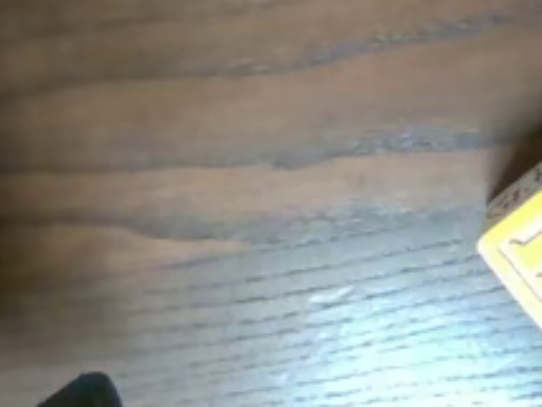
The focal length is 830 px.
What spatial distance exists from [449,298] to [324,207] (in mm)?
42

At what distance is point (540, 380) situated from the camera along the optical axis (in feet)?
0.720

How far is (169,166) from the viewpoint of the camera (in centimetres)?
23.6

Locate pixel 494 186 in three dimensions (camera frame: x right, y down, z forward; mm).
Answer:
(58, -4, 210)

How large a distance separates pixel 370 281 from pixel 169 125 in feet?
0.226

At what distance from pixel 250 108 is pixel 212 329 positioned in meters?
0.065

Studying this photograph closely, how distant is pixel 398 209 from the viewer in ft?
0.721

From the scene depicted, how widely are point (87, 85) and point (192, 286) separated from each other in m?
0.062

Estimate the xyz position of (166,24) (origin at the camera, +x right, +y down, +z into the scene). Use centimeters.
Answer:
(-2.7, -4.8, 22.6)

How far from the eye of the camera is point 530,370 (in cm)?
22.0

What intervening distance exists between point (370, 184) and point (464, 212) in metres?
0.026

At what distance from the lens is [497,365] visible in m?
0.222

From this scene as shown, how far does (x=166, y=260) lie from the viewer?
0.244m

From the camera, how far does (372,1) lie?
0.208 meters

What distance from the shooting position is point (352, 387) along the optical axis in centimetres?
23.7

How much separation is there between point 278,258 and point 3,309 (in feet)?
0.278

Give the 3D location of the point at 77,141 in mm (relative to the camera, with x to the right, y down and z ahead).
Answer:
(-52, -18, 243)

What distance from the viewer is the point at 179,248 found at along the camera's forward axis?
24.2 cm
